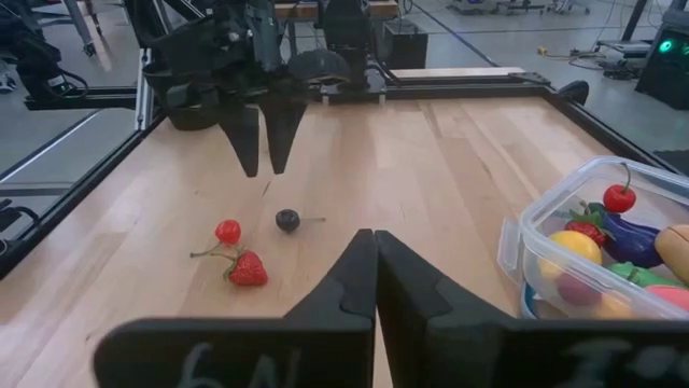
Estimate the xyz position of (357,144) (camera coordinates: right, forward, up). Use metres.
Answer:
(0.022, 0.543, 0.075)

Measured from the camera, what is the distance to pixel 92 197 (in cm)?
44.9

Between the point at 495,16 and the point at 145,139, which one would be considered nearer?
the point at 145,139

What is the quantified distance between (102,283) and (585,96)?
2.570ft

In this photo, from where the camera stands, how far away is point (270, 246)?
0.365 m

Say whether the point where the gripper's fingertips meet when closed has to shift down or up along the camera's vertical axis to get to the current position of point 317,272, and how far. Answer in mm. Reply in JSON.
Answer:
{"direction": "down", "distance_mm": 57}

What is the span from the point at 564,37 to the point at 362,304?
479.8 cm

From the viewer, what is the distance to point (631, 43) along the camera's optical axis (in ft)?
10.753

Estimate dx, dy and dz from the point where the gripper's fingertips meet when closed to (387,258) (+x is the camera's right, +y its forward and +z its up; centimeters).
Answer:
(0.0, -2.5, 0.3)

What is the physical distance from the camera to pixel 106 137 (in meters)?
2.615

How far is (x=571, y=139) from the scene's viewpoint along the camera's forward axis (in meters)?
0.536

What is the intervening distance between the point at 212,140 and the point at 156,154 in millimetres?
87

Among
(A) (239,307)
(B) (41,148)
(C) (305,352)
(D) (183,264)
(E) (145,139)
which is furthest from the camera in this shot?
(B) (41,148)

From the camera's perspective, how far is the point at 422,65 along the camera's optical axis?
8.348 ft

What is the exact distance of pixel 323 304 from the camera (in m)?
0.061

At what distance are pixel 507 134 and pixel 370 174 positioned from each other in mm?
250

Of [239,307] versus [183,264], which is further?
[183,264]

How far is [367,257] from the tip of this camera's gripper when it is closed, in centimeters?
2.9

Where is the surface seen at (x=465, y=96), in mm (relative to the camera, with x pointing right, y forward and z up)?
(240, 689, 191)

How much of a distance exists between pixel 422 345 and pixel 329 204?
1.178 ft

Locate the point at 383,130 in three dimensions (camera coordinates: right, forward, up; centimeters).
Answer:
(6.6, 58.0, 10.3)

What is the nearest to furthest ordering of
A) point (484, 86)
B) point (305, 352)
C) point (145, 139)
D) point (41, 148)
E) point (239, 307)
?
point (305, 352) < point (239, 307) < point (145, 139) < point (484, 86) < point (41, 148)

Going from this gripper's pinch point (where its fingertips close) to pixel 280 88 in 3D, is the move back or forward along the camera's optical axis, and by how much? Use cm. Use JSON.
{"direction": "forward", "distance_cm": 20.1}

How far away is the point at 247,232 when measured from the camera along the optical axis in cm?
38.4

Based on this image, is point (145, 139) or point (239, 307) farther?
point (145, 139)

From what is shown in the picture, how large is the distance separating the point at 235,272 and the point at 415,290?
0.272 m

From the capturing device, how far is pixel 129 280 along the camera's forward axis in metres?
0.331
